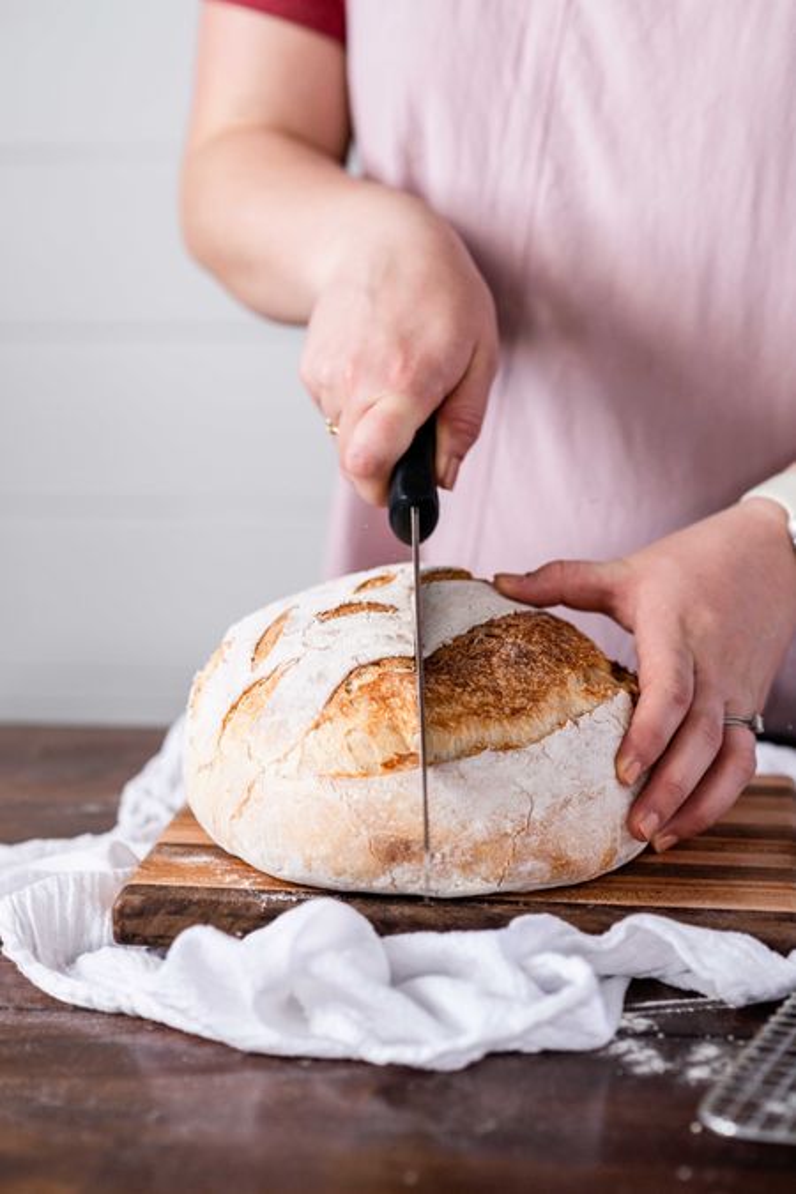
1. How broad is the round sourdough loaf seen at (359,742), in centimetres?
21.6 cm, roughly.
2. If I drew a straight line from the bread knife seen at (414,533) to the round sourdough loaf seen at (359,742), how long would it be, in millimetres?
approx 109 mm
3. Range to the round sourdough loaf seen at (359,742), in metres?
Looks like 1.193 m.
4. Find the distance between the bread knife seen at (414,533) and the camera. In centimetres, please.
Estimated at 117.8 cm.
